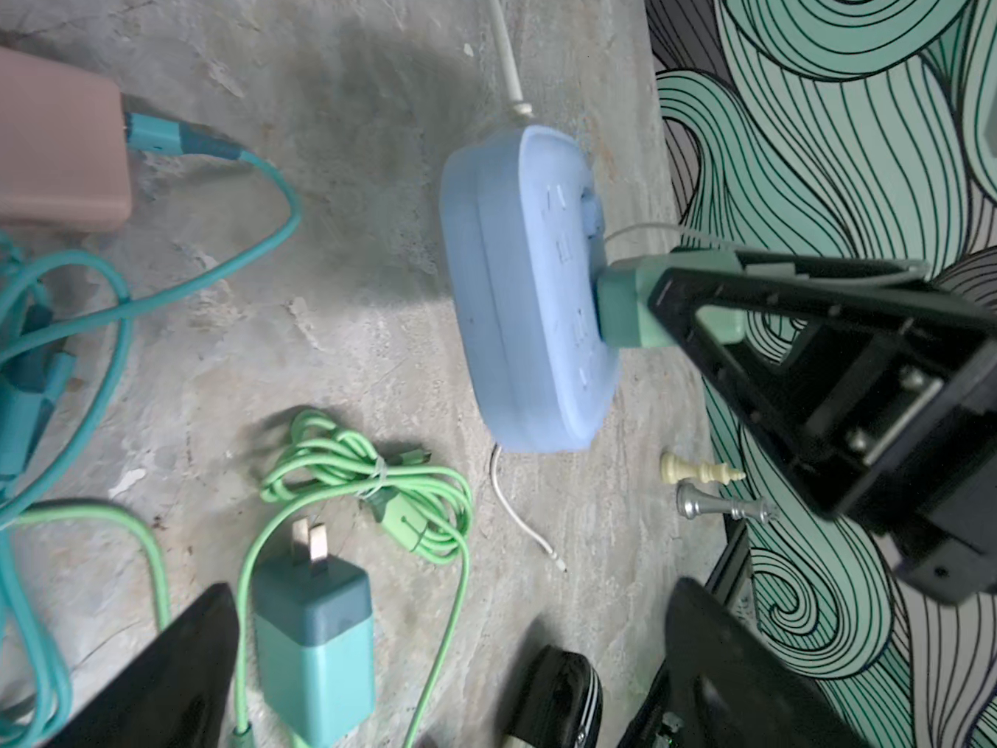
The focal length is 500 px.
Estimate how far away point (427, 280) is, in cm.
25.9
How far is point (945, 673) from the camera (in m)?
0.51
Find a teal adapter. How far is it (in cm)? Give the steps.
Location: (311, 589)
Edges: (256, 639), (372, 630)
Size in pixels = √((372 - 256)² + (639 - 630)²) = 116 px
Actual size ≈ 4.1 cm
Depth = focal length · actual size / size in pixels = 500 · 4.1 / 116 = 17.7 cm
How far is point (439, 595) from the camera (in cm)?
24.6
